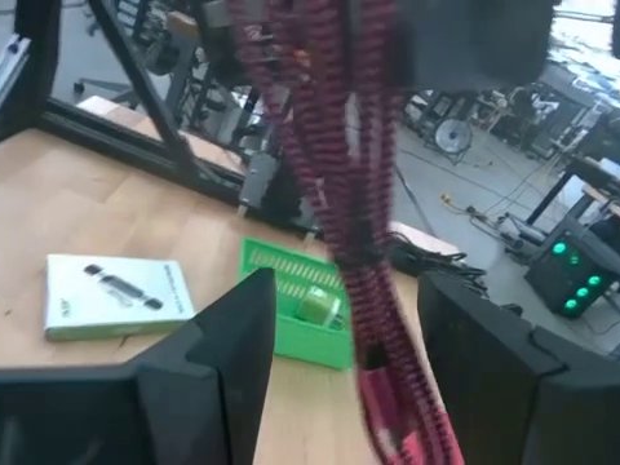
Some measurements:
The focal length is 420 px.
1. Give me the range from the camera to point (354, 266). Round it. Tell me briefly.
Relative to the camera, point (354, 266) sits at a depth of 4 inches.
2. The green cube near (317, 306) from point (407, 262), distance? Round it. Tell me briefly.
Point (407, 262) lies at a distance from the green cube near (317, 306) of about 10 inches.
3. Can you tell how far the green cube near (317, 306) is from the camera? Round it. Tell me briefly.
Relative to the camera, the green cube near (317, 306) sits at a depth of 18 inches.
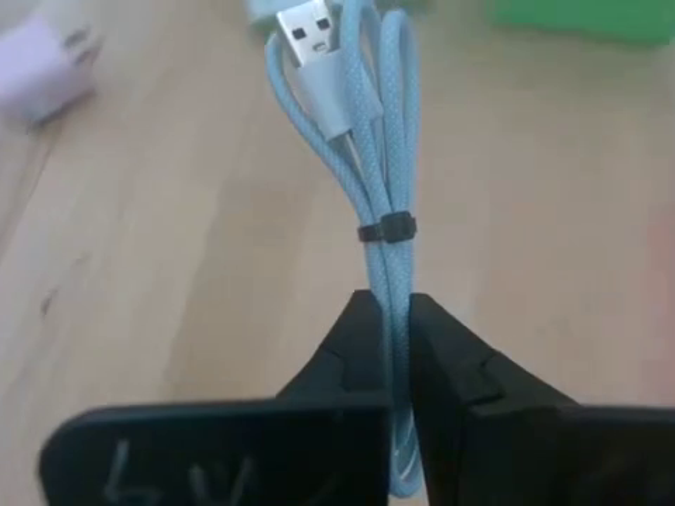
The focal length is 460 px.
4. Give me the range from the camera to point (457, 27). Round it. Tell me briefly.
Relative to the camera, point (457, 27) sits at a depth of 11 inches.
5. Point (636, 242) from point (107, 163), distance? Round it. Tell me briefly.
Point (107, 163) lies at a distance from point (636, 242) of about 12 inches.
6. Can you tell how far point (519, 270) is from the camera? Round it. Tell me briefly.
Relative to the camera, point (519, 270) sits at a depth of 9 inches.
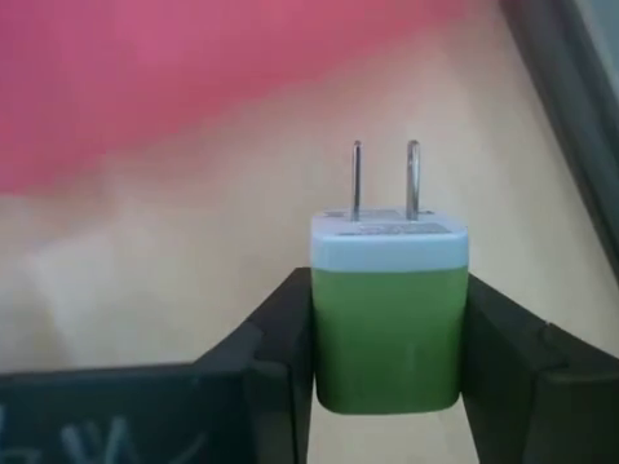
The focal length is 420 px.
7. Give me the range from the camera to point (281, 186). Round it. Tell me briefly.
Relative to the camera, point (281, 186) sits at a depth of 8 inches.
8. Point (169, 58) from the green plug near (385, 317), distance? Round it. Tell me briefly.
The green plug near (385, 317) lies at a distance from point (169, 58) of about 7 inches.
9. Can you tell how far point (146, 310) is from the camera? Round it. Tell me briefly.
Relative to the camera, point (146, 310) sits at a depth of 8 inches.
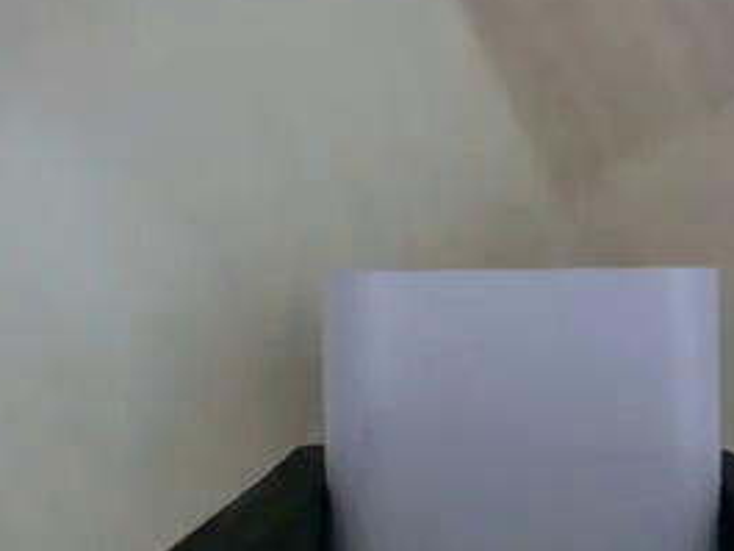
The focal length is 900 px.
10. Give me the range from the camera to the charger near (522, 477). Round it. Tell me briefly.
Relative to the camera, the charger near (522, 477) sits at a depth of 3 inches.
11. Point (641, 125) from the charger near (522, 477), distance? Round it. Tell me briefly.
The charger near (522, 477) lies at a distance from point (641, 125) of about 2 inches.
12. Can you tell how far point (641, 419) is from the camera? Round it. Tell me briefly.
Relative to the camera, point (641, 419) sits at a depth of 3 inches.
